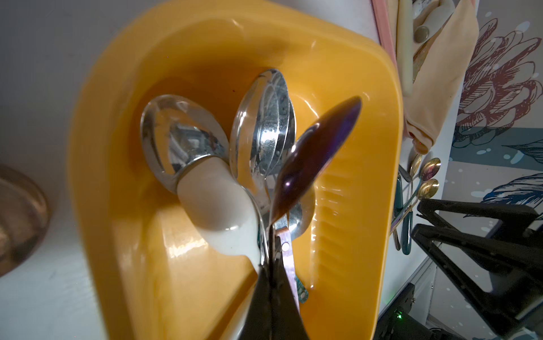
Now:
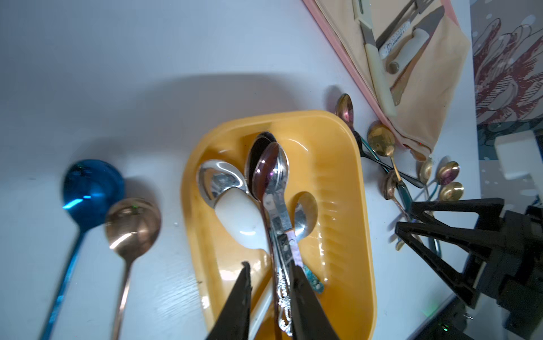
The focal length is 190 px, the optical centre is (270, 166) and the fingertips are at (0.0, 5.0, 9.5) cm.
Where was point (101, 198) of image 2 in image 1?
out of view
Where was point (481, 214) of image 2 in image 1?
[507, 223]
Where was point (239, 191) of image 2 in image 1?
[222, 164]
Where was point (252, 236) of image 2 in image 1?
[235, 238]
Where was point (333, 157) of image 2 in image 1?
[359, 132]
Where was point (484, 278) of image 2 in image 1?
[538, 311]
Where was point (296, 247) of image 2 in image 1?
[290, 251]
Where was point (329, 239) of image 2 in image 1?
[325, 237]
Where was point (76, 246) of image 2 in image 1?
out of view
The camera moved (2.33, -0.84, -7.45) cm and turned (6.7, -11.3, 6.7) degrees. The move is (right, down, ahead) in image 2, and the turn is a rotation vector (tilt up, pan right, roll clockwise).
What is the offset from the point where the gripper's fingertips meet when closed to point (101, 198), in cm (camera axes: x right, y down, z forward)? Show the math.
Same point in image 1: out of view, so can't triangulate
Depth ≈ 14.1 cm
Right of the camera ≈ -12.5 cm
Down from the camera ≈ 2.2 cm
From the fingertips = (right, down, depth) − fingertips = (-12.5, 2.2, 14.1) − (0.0, 5.0, 9.5) = (-12.5, -2.8, 4.6) cm
If I closed now, would that point be between the fingertips? no
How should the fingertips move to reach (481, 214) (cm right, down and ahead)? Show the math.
Same point in image 1: (507, 223)
Lens distortion: small
With the camera's turn undone = (507, 223) rotated by (-6.7, 11.3, -6.7) degrees = (662, 231)
Parallax in x = 662 − 481 = 181 px
Pixels from centre = 662 − 270 = 392 px
Depth = (focal length × move right − pixels from centre × move ahead) ÷ parallax = (190 × 2.33 − 392 × (-7.45)) ÷ 181 = (442.7 − (-2920.4)) ÷ 181 = 3363.1 ÷ 181 = 18.6 cm
Right of the camera ≈ 20.7 cm
Down from the camera ≈ 4.4 cm
From the fingertips = (right, down, depth) − fingertips = (20.7, 4.4, 18.6) − (0.0, 5.0, 9.5) = (20.7, -0.6, 9.1) cm
If I closed now, would that point be between the fingertips? no
